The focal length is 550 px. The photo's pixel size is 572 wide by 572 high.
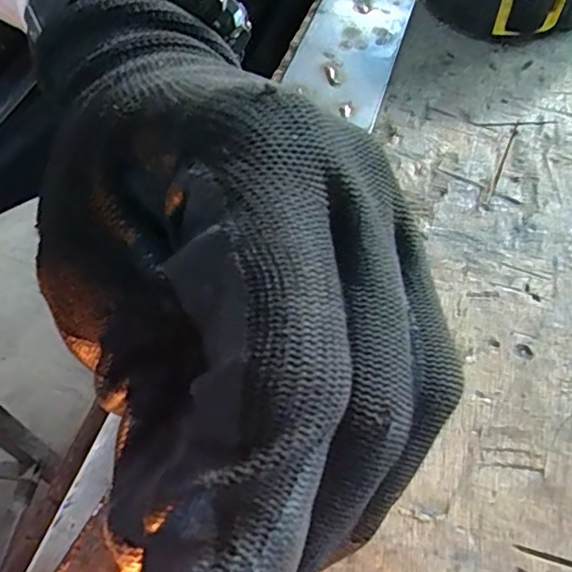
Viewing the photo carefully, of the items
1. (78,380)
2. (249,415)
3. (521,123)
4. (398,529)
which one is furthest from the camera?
(78,380)

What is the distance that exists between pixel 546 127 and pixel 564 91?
0.029 meters

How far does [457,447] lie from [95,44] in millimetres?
144

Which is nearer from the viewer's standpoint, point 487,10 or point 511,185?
point 511,185

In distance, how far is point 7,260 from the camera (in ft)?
3.710

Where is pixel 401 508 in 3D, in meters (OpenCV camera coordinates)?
(0.030, 0.058, 0.147)

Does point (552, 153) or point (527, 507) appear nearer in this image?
point (527, 507)

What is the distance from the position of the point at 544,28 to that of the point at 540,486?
222mm

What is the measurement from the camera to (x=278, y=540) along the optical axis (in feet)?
0.248

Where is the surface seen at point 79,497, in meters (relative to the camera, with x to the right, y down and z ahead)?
(-0.054, 0.055, 0.149)

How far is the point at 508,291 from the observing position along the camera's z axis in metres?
0.183

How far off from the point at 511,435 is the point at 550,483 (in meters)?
0.015

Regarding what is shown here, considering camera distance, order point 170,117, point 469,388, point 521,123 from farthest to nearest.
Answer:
point 521,123, point 469,388, point 170,117

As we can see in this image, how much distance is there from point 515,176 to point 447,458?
0.382 ft

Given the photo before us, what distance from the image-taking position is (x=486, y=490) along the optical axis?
149mm

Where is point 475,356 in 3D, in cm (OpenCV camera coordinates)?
(5.9, 2.2, 17.2)

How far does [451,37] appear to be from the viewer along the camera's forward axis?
0.860ft

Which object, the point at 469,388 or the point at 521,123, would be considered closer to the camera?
the point at 469,388

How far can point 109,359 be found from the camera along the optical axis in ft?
0.347

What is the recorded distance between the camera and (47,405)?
3.155 ft

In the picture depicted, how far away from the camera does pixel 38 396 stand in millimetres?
965

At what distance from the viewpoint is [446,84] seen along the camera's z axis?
0.796ft
